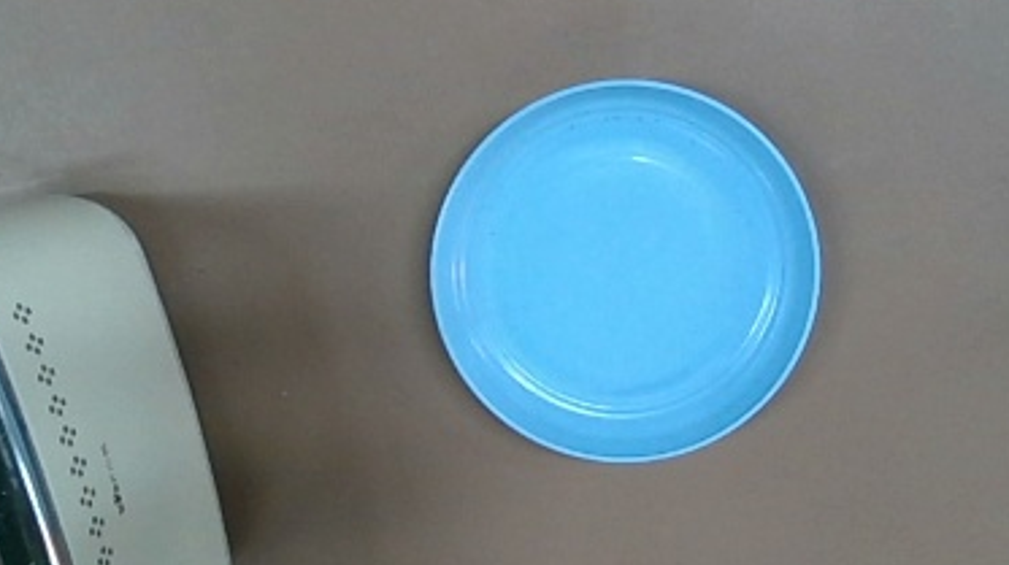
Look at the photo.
- Edge to edge, how wide is the blue plate? Tell me briefly.
- About 198 mm across.
